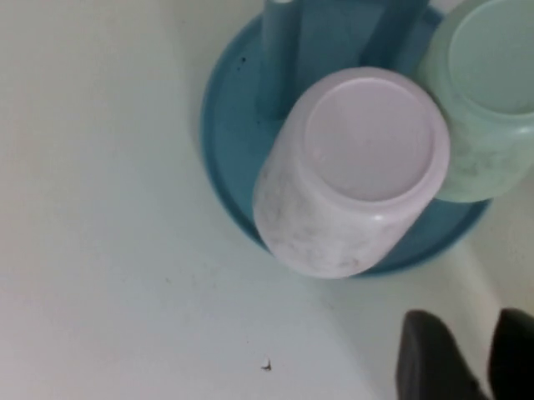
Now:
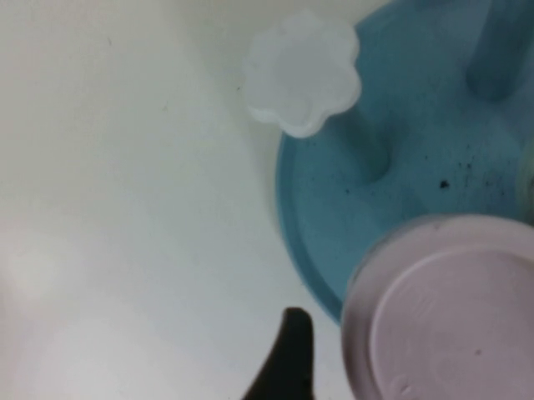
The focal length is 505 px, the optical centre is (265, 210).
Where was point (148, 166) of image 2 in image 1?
[82, 65]
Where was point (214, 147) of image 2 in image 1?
[149, 63]
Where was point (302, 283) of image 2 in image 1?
[206, 189]
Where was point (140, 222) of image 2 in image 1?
[63, 113]
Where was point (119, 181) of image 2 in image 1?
[49, 72]
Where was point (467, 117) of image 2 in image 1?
hidden
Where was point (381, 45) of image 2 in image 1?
[305, 18]
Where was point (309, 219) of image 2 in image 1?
[224, 136]
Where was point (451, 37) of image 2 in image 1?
[356, 26]
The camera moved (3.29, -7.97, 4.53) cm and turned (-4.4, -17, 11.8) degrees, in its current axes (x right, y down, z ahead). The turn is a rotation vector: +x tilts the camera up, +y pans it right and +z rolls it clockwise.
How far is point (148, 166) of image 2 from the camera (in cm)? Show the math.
In image 1: (82, 65)
Lens distortion: small
Without the rotation = (82, 65) rotated by (4.4, 17, -11.8) degrees = (208, 57)
Parallax in y = 57 - 166 = -109 px
Pixels from centre = 57 - 210 = -153 px
Depth = (focal length * move down - pixels from centre * move ahead) / parallax = (505 * (-7.97) - (-153) * 4.53) / (-109) = (-4024.85 - (-693.09)) / (-109) = -3331.76 / (-109) = 30.6 cm
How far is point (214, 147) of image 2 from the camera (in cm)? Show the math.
In image 1: (149, 63)
Lens distortion: small
Without the rotation = (149, 63) rotated by (4.4, 17, -11.8) degrees = (268, 37)
Parallax in y = 37 - 147 = -110 px
Pixels from centre = 37 - 210 = -173 px
Depth = (focal length * move down - pixels from centre * move ahead) / parallax = (505 * (-7.97) - (-173) * 4.53) / (-110) = (-4024.85 - (-783.69)) / (-110) = -3241.16 / (-110) = 29.5 cm
